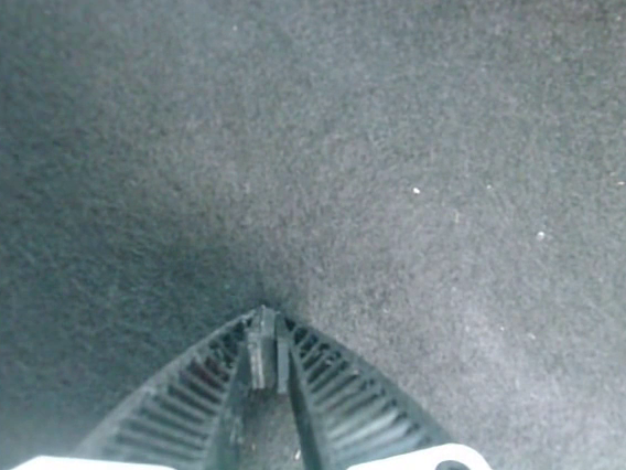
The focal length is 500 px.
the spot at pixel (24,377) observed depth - 12.5 cm
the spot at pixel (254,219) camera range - 12.8 cm
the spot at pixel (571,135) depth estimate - 13.2 cm
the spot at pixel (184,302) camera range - 12.7 cm
